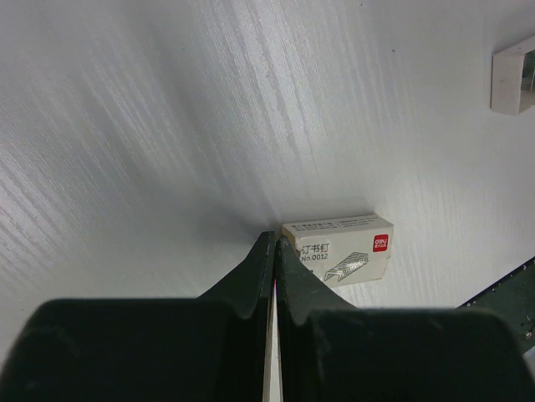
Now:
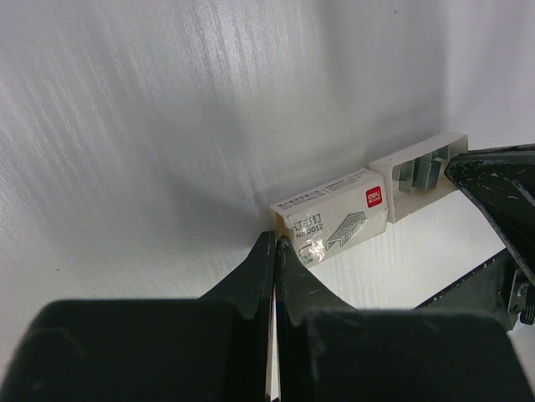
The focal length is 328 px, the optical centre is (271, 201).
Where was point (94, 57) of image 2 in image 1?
[112, 156]
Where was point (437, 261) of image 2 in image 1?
[467, 270]
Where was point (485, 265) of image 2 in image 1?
[525, 266]
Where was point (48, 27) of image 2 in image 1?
[74, 141]
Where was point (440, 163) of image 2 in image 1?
moved
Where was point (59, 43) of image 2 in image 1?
[84, 151]
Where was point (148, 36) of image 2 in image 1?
[155, 129]
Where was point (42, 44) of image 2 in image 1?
[71, 155]
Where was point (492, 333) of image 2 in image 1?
on the gripper
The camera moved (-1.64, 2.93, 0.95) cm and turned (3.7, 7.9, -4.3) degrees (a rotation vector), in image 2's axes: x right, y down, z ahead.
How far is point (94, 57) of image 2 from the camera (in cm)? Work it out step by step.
Same point in image 1: (112, 156)
Lens distortion: small
With the camera's turn undone = (112, 156) rotated by (-3.7, -7.9, 4.3) degrees = (57, 160)
Shift in y = 160 − 57 = 103 px
Pixels from centre = 160 − 201 = -41 px
Depth = (focal length × move down − pixels from centre × move ahead) / shift = (328 × 2.93 − (-41) × 0.95) / 103 = (961.04 − (-38.95)) / 103 = 999.99 / 103 = 9.7 cm
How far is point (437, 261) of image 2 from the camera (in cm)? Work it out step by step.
Same point in image 1: (467, 270)
Lens distortion: small
With the camera's turn undone = (467, 270) rotated by (-3.7, -7.9, 4.3) degrees = (407, 299)
Shift in y = 299 − 261 = 38 px
Pixels from centre = 299 − 201 = 98 px
Depth = (focal length × move down − pixels from centre × move ahead) / shift = (328 × 2.93 − 98 × 0.95) / 38 = (961.04 − 93.1) / 38 = 867.94 / 38 = 22.8 cm
